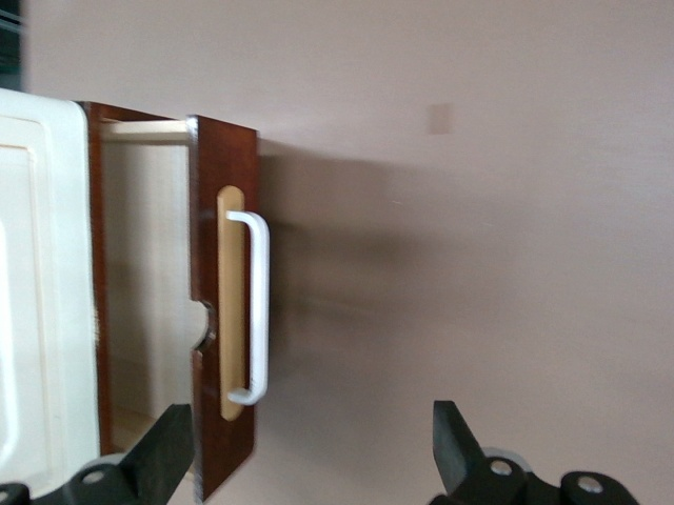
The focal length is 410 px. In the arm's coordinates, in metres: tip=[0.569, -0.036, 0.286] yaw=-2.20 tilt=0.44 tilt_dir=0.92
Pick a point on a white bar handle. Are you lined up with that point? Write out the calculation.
White bar handle: pixel (258, 305)
Spot straight below the gripper: (445, 267)
Gap right in the image: about -0.125 m
Gap up in the image: about -0.015 m
Image right, in the arm's axes = (cos(yaw), sin(yaw)) = (cos(-2.20), sin(-2.20)) = (-0.589, -0.808)
Image up, in the arm's axes = (-sin(yaw), cos(yaw)) = (0.808, -0.589)
Move = gap right * image right + gap up * image up = -0.125 * (-0.589, -0.808) + (-0.015) * (0.808, -0.589) = (0.062, 0.110) m
New position = tip + move = (0.569, -0.036) + (0.062, 0.110) = (0.631, 0.074) m
Length of the move = sqrt(0.062^2 + 0.110^2) = 0.126 m
Lined up (within 0.02 m)? 0.126 >= 0.02, so no
